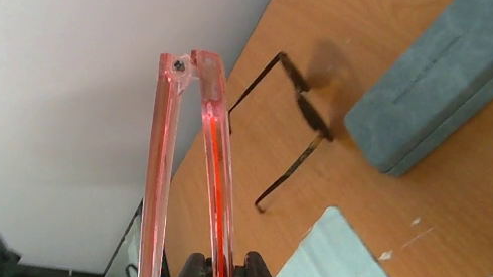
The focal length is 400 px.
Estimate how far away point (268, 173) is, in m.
0.497
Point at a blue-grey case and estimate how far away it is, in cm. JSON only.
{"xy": [482, 42], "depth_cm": 26.7}
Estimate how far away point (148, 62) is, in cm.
70.3
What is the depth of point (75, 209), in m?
0.829
